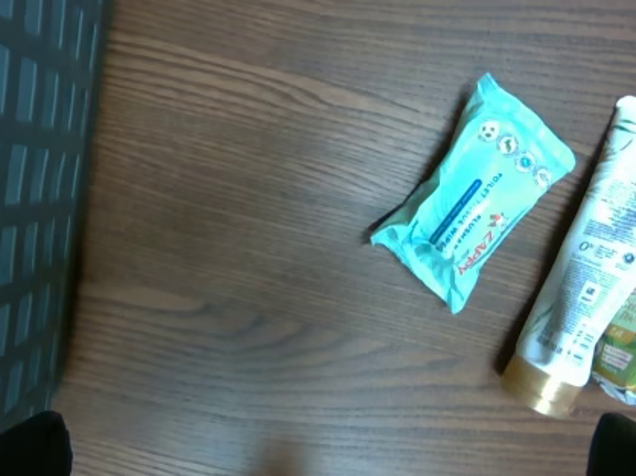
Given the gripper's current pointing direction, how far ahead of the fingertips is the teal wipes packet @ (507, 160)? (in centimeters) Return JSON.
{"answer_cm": 23.2}
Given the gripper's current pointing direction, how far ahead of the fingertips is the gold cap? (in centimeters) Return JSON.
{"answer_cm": 17.5}
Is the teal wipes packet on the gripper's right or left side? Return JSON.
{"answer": "right"}
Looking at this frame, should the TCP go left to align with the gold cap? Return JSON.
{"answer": false}
